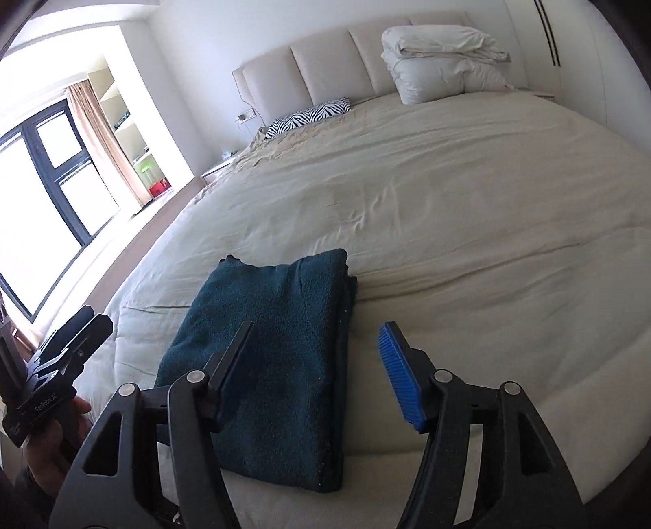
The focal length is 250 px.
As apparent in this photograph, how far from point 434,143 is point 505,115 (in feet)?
1.358

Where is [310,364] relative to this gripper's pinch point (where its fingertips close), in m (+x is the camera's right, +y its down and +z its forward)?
(-0.011, 0.052, 0.085)

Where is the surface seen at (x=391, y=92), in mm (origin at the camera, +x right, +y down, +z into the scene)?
(511, -1277, 1520)

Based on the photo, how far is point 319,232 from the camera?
0.512m

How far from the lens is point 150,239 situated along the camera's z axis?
165.0cm

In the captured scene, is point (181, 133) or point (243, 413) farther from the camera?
point (181, 133)

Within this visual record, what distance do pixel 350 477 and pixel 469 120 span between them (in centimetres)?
102.5

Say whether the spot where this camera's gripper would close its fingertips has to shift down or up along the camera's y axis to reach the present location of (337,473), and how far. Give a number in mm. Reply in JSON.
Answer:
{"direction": "down", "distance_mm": 124}

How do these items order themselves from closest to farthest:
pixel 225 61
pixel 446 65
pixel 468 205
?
pixel 468 205 < pixel 446 65 < pixel 225 61

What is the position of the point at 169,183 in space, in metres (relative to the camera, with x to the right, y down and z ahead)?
(-1.633, -0.874, 2.271)

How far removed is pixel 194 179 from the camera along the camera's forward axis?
2098mm

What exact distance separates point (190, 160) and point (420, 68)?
218.8 cm

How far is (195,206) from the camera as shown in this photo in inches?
40.73

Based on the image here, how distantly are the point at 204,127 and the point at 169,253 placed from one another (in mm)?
2128

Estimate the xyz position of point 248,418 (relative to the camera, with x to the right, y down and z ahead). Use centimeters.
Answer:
(-6.7, 14.0, 19.5)

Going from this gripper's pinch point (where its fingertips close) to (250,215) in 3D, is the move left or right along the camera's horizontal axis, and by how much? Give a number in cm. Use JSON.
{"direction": "left", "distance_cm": 20.6}

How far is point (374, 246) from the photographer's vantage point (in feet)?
1.354

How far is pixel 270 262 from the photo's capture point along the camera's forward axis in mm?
500

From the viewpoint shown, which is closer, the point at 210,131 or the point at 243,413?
the point at 243,413

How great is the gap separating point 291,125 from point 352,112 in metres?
0.475

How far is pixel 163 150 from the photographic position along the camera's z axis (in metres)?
2.025

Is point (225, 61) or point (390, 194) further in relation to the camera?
point (225, 61)

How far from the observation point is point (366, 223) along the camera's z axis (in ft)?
1.553

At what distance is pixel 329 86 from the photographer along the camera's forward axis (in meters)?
1.590

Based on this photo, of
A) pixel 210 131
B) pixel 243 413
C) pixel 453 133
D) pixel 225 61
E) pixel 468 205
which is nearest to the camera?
pixel 243 413

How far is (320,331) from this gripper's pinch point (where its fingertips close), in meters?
0.114

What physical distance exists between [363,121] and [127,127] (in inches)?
103.86
